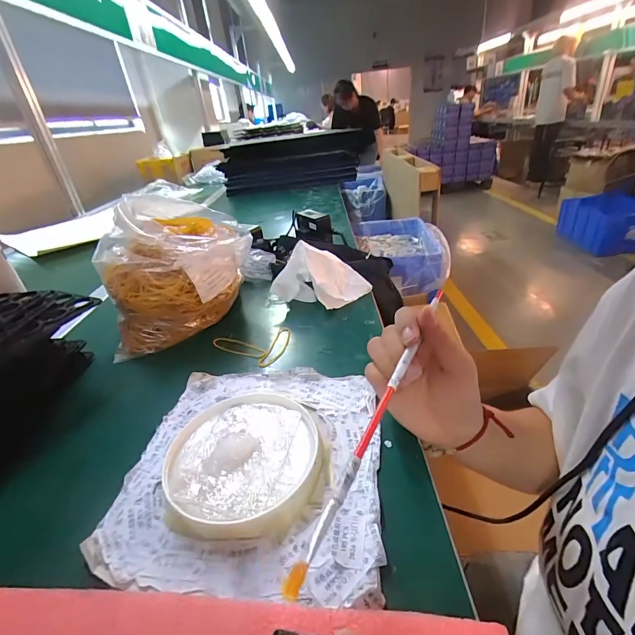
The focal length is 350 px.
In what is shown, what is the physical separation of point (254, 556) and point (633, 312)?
0.299 metres

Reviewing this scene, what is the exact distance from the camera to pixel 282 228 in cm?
93.6

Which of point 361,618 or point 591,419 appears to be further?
point 591,419

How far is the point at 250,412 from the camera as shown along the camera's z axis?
313 millimetres

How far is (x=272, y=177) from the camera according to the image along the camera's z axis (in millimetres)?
1260

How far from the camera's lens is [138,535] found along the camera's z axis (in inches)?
9.45

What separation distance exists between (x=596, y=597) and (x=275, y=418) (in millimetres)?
241

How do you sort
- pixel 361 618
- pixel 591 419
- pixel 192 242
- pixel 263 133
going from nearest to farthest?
pixel 361 618, pixel 591 419, pixel 192 242, pixel 263 133

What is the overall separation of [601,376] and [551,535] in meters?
0.143

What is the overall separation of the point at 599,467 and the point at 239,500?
0.257m

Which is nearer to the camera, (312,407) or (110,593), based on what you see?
(110,593)

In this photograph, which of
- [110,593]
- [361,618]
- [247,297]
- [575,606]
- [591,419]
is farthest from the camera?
[247,297]

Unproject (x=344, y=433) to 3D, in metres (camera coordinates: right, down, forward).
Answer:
(0.023, 0.099, 0.297)

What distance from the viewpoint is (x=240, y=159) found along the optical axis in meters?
1.234

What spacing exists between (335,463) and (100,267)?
1.134 feet

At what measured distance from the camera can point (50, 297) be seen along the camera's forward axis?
38.5 cm

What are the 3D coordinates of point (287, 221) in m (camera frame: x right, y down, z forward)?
(-0.082, -0.261, 0.947)

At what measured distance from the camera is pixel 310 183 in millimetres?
1243

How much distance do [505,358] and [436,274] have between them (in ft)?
2.112

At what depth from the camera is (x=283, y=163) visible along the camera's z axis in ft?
4.108

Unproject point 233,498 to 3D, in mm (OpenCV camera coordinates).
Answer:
(-59, 126, 244)

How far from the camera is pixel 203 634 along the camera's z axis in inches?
7.23

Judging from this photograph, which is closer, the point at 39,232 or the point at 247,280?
the point at 247,280
